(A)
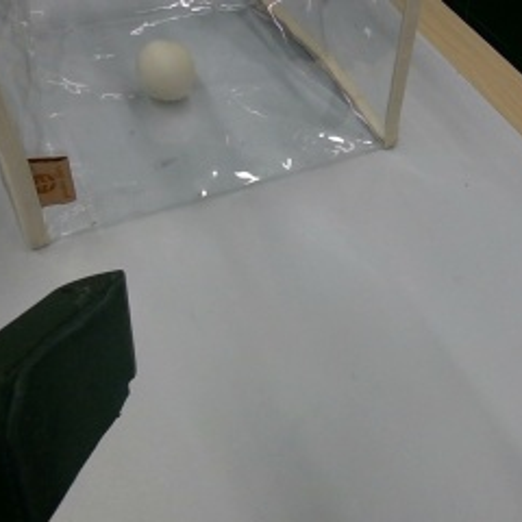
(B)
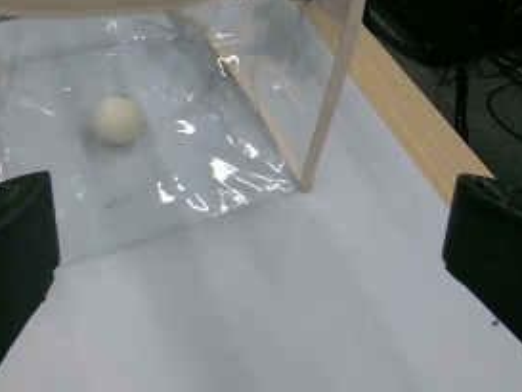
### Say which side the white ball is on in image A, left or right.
left

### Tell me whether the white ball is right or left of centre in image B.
left

